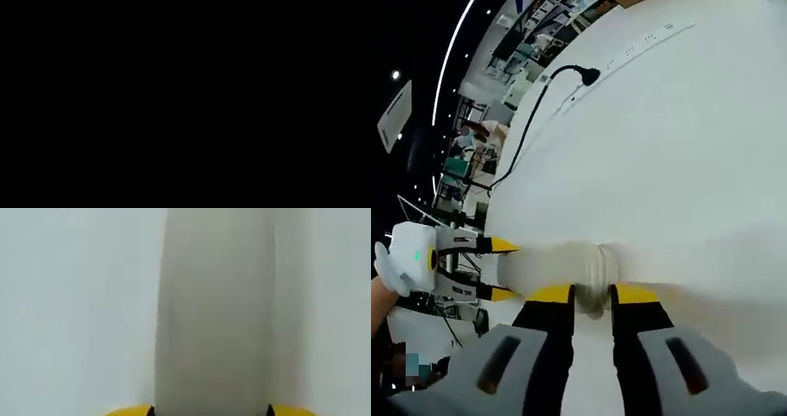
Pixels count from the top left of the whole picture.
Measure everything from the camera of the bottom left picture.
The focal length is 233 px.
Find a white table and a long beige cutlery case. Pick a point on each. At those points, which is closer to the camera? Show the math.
White table: pixel (74, 310), depth ~ 14.3 cm
Long beige cutlery case: pixel (214, 310), depth ~ 10.6 cm
Comparison: 10.6 < 14.3
Closer to the camera: long beige cutlery case
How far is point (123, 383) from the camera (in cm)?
13.5
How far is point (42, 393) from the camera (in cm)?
13.3
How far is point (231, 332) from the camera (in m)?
0.105
